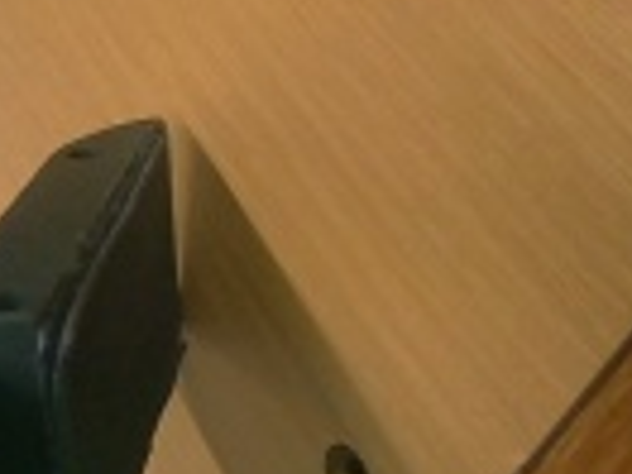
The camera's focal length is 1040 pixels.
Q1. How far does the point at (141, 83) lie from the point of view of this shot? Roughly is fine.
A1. Approximately 10 centimetres.

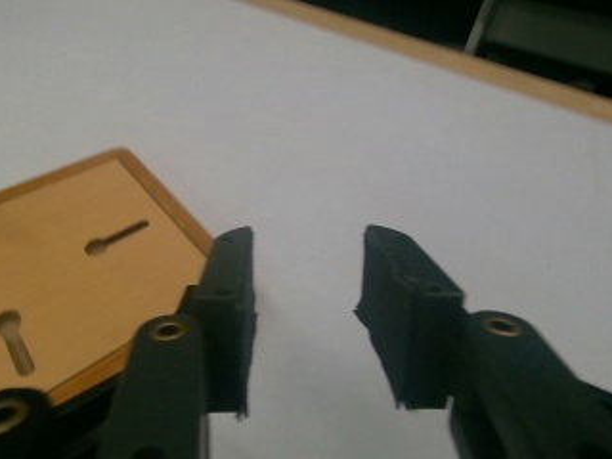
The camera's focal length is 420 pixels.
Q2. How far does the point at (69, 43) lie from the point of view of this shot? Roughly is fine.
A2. Approximately 35 centimetres.

